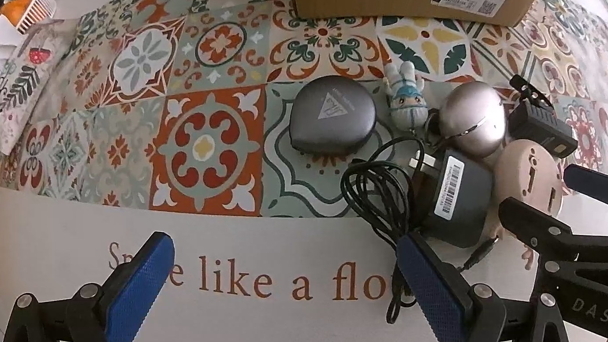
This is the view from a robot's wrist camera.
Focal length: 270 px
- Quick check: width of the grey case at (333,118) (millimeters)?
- 54 mm
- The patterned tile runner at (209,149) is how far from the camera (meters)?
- 0.202 m
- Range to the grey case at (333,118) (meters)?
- 0.163 m
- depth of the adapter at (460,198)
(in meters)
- 0.133 m
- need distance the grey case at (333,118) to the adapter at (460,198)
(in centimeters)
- 9.2 cm
